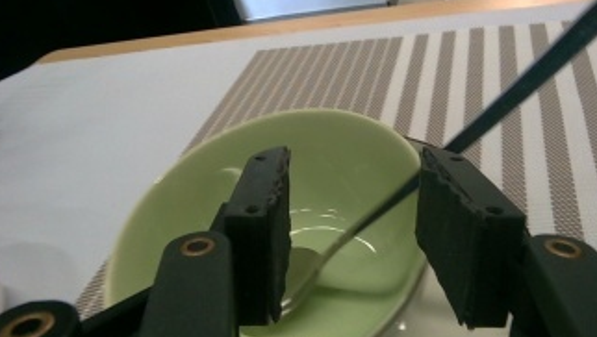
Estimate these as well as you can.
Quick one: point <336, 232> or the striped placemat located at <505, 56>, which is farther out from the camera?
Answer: the striped placemat located at <505, 56>
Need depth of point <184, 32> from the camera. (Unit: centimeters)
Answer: about 161.2 cm
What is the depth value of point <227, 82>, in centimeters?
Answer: about 39.0 cm
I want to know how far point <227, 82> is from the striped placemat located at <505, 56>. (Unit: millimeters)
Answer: about 244 mm
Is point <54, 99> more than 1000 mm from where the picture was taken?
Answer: no
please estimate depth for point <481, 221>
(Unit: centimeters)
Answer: about 7.0 cm
